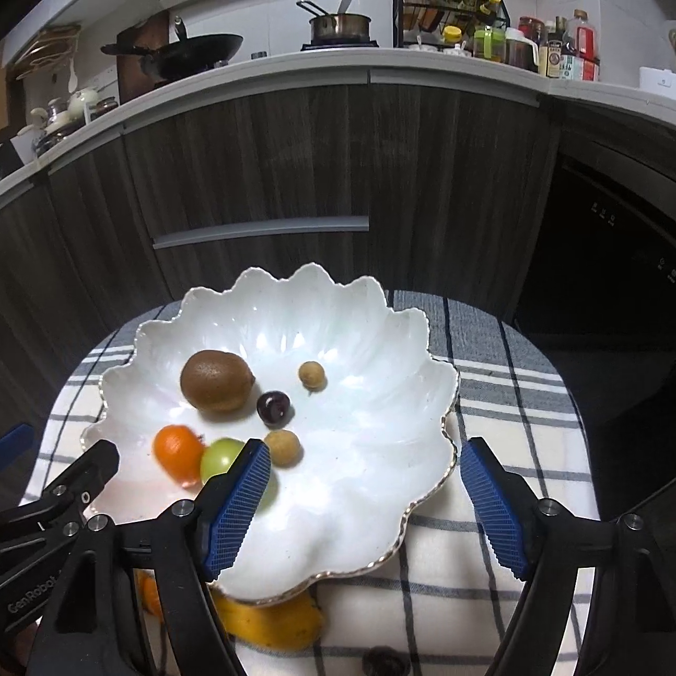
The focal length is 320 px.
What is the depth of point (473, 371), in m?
0.30
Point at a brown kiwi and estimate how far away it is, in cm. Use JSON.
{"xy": [216, 380], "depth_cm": 23.1}
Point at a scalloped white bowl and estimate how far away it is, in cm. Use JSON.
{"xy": [332, 514], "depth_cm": 20.1}
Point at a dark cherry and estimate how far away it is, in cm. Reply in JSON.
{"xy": [274, 403], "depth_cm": 24.2}
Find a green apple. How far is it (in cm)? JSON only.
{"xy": [222, 453], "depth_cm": 18.6}
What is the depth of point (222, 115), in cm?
48.7
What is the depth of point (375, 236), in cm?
71.6
